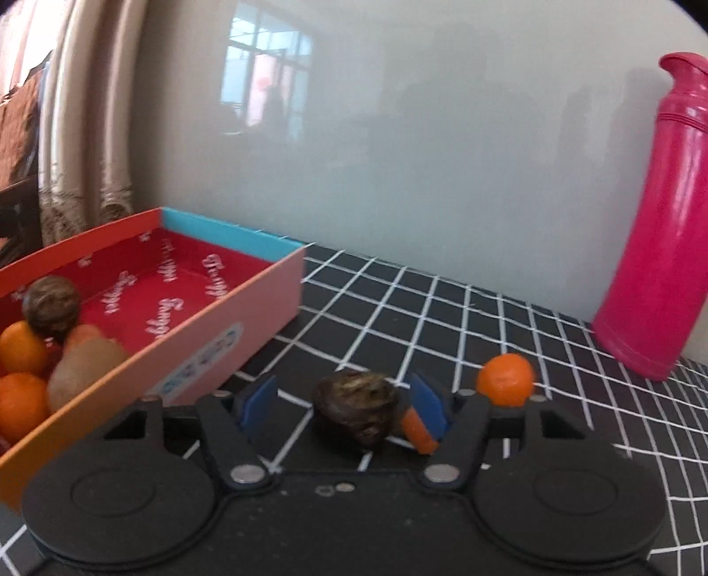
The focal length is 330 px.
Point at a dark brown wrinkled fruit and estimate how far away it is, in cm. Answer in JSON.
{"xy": [356, 410], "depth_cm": 15.7}
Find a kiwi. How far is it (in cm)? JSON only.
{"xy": [86, 372], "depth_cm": 11.0}
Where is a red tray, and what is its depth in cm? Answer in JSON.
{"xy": [199, 319], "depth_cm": 14.4}
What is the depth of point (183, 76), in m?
0.423
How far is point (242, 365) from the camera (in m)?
0.204
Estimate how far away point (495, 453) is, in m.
0.159
